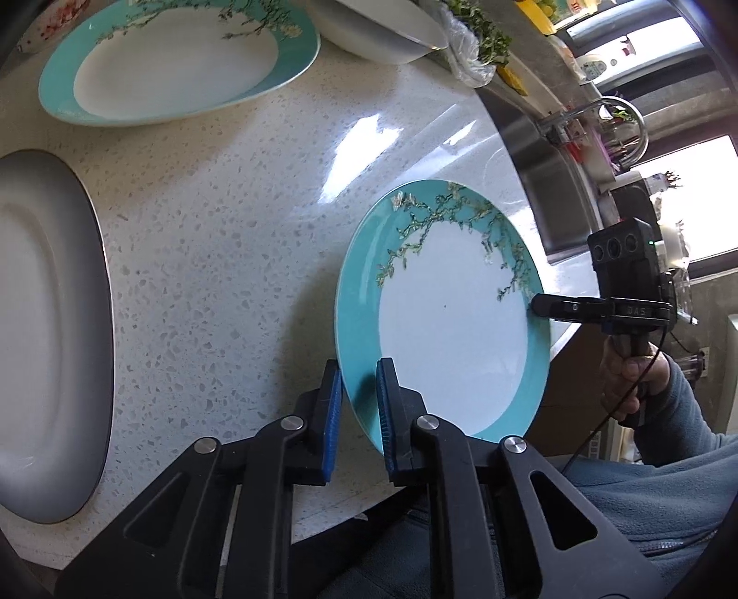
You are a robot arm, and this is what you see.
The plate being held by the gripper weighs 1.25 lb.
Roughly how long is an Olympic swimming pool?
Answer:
50 metres
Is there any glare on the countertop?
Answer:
Yes, bright light is reflecting off its glossy surface.
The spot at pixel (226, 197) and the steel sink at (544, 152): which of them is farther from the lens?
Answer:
steel sink at (544, 152)
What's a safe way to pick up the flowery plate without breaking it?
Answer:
Grip the rim gently and keep it steady
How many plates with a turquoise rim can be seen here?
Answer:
Two plates
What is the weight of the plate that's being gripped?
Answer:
The plate being gripped weighs 1.25 lb.
